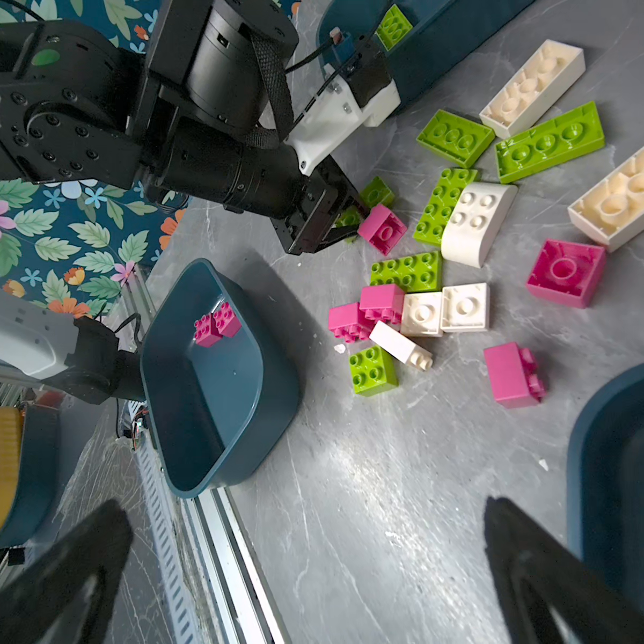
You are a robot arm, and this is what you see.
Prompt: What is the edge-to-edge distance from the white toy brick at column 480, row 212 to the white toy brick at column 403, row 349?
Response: 7 centimeters

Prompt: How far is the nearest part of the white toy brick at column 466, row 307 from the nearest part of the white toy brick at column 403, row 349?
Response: 2 centimeters

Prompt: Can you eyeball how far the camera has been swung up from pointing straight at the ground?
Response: 42°

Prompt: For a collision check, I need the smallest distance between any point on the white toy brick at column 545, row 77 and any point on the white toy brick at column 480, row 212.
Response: 4 centimeters

